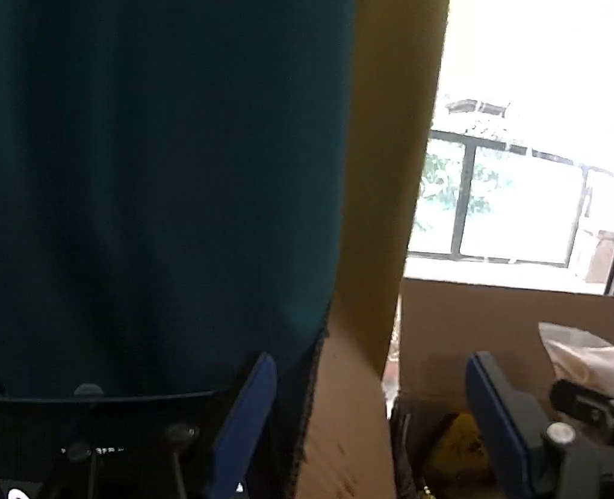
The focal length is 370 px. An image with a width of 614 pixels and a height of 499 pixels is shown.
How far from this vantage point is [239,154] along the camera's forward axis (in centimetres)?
15.4

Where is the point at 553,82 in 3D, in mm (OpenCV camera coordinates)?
(1193, -875, 1417)

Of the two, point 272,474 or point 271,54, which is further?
point 272,474

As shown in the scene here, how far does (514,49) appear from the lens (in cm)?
135.9

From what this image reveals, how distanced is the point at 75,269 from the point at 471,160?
1757 mm

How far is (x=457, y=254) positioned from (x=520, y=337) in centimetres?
159.3

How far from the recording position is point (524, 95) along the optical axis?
1.471 metres

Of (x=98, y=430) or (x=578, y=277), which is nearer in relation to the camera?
(x=98, y=430)

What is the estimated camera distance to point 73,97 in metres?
0.149

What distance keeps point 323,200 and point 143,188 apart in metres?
0.088

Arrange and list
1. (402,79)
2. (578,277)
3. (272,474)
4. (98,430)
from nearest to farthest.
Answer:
(402,79) < (98,430) < (272,474) < (578,277)

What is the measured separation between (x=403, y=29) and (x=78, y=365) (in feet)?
0.895

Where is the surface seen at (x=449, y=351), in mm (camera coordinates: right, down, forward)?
(123, 89, 296)

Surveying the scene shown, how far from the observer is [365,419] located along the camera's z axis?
0.594 feet

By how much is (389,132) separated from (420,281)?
19.4 centimetres

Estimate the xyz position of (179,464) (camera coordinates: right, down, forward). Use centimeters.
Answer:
(-3.0, 4.6, 6.9)

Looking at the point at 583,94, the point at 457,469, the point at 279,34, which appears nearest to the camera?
the point at 279,34

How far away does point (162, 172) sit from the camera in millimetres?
162

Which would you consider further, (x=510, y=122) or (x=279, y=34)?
(x=510, y=122)

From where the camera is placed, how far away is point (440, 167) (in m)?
1.665

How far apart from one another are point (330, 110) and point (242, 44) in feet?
0.154

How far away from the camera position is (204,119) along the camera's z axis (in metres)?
0.149

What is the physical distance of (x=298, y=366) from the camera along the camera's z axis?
8.02 inches
